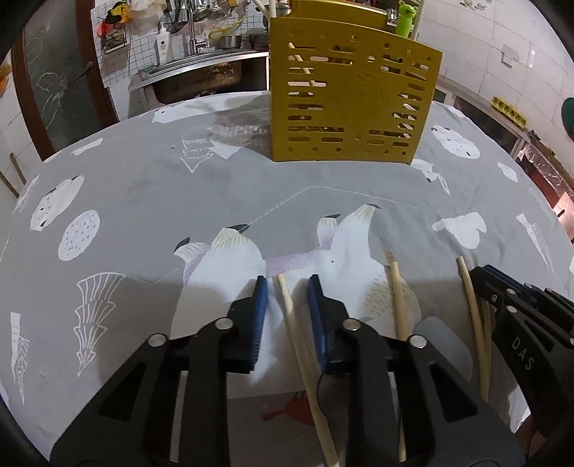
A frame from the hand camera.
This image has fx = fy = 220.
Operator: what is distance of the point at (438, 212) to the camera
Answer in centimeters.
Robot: I'd estimate 16.2 cm.
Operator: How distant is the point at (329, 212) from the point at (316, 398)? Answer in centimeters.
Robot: ~12.2 cm
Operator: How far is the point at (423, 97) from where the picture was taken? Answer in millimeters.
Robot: 150 mm from the camera.
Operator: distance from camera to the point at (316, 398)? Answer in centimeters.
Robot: I'd say 8.4 cm.
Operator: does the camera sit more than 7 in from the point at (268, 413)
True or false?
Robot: False.
